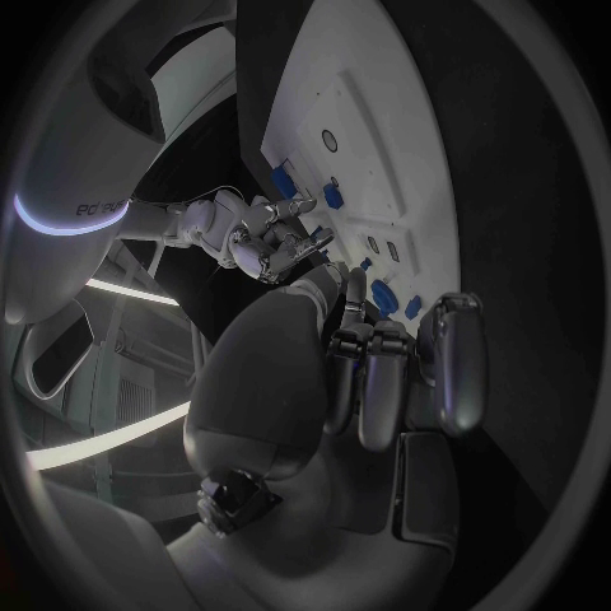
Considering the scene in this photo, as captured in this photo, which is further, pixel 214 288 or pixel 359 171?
pixel 214 288

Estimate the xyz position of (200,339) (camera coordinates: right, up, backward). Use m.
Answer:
(-1.356, -0.323, -1.924)

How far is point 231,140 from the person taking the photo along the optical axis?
40.05 inches

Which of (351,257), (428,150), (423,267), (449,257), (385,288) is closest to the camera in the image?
(428,150)

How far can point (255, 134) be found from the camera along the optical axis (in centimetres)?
32.2

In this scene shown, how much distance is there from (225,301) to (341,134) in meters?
1.361

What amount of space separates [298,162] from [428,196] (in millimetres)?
197

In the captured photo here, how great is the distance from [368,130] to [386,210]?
0.221 ft

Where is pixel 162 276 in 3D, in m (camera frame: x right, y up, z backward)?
(-1.265, 0.212, -1.180)

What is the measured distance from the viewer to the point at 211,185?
44.04 inches

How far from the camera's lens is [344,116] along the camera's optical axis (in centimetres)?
11.2

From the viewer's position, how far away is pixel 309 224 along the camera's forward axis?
38.0cm

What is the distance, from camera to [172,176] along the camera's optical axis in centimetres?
99.4

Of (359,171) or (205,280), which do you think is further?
(205,280)

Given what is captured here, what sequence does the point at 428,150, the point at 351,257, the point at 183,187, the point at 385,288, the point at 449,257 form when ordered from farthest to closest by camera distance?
the point at 183,187
the point at 351,257
the point at 385,288
the point at 449,257
the point at 428,150

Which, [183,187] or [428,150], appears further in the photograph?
[183,187]

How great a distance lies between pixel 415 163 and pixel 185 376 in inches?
125.42

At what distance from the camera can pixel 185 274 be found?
117.9 centimetres

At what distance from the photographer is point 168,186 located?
101.4 cm

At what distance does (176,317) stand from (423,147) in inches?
135.69

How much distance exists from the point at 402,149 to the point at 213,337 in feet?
5.184

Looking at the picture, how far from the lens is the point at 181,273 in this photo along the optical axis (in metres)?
1.175

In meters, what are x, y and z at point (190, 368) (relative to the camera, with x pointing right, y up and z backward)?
(-1.895, -0.792, -2.344)
